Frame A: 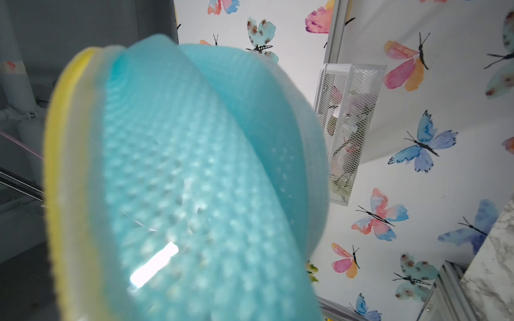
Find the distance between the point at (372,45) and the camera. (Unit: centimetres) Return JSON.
{"answer_cm": 49}

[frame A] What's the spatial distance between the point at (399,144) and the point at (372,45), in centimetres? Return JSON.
{"answer_cm": 24}

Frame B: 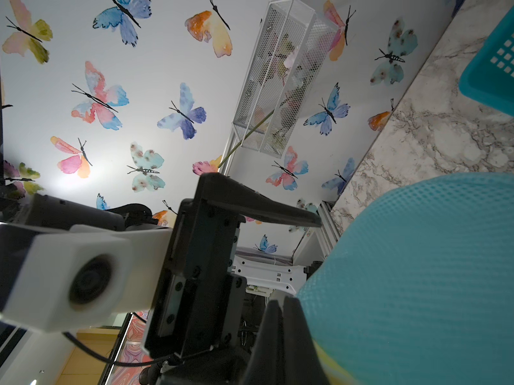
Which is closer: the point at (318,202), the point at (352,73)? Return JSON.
{"answer": "point at (352,73)"}

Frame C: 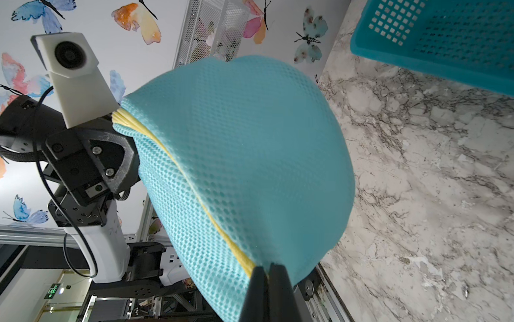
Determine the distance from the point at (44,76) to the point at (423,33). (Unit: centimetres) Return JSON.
{"answer_cm": 85}

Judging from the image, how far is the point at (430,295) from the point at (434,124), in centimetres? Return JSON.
{"answer_cm": 24}

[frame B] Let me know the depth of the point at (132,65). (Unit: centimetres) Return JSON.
{"answer_cm": 57}

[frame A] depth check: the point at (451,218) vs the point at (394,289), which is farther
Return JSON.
{"answer": "point at (394,289)"}

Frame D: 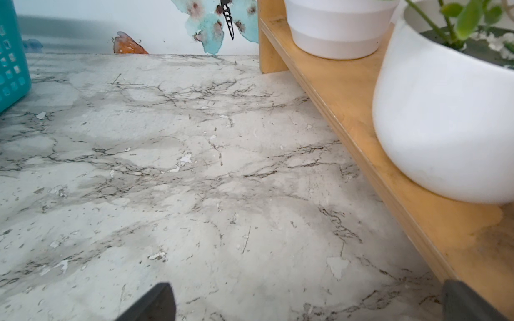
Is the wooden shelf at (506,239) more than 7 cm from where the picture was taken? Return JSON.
{"answer": true}

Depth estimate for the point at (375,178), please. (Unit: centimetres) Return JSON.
{"answer_cm": 15}

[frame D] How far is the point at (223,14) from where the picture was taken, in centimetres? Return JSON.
{"answer_cm": 41}

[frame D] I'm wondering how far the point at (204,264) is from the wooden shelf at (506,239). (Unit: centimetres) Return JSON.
{"answer_cm": 18}

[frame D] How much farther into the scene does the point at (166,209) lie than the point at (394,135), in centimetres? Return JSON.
{"answer_cm": 11}

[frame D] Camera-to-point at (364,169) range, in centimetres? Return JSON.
{"answer_cm": 16}

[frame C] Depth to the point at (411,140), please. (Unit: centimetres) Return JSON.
{"answer_cm": 37}

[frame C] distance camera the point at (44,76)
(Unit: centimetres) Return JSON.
{"answer_cm": 56}

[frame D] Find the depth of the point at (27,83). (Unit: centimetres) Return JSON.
{"answer_cm": 36}

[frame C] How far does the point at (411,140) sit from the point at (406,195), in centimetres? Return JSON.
{"answer_cm": 9}

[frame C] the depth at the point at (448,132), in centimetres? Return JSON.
{"answer_cm": 32}

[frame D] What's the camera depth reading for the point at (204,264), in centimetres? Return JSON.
{"answer_cm": 21}

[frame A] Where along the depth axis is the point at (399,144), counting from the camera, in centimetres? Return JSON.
{"answer_cm": 52}

